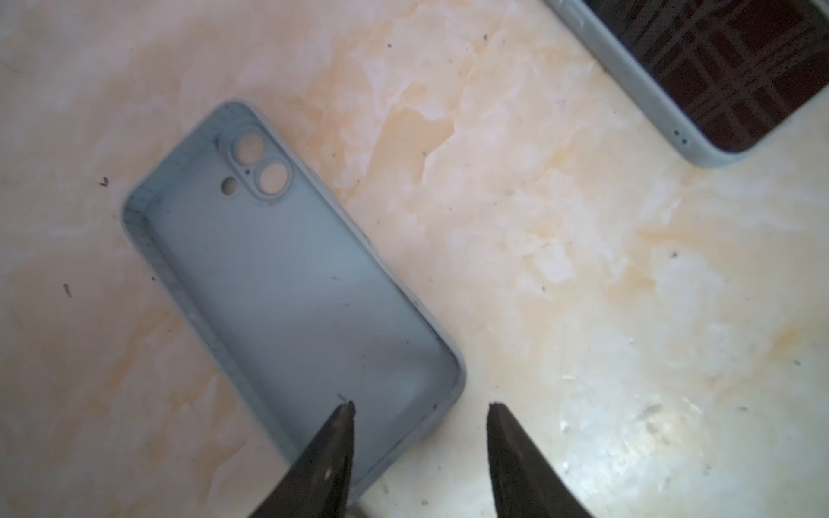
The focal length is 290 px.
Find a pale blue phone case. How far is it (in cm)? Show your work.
Position in the image: (292, 277)
Opposite edges: (167, 156), (407, 447)
Apparent size = √((407 − 167)² + (447 − 156)²) = 377 px
True size ≈ 15.5 cm
Depth = focal length × true size / apparent size = 290 × 15.5 / 377 = 11.9 cm
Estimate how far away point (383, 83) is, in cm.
13.2
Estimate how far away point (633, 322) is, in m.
0.116
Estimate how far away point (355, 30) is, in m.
0.137
